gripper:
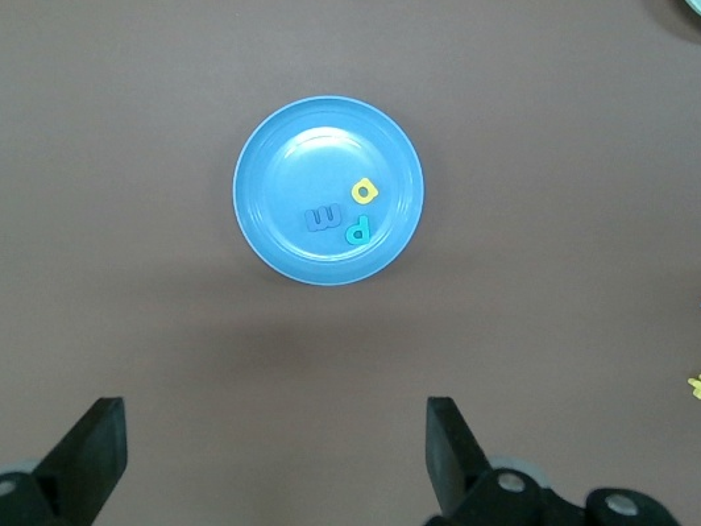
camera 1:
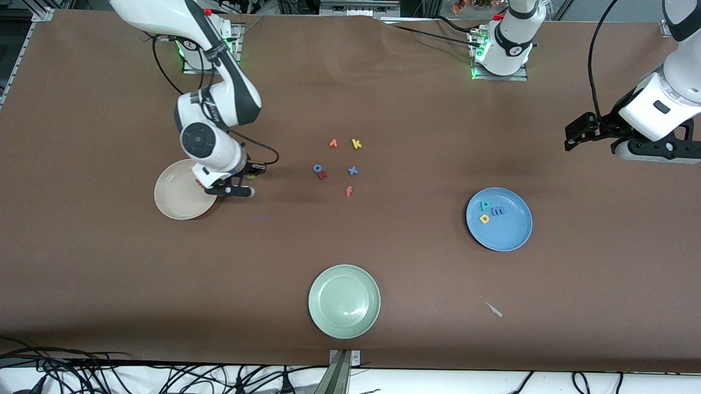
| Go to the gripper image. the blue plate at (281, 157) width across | 19.7 cm |
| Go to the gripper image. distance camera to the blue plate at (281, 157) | 54.1 cm |
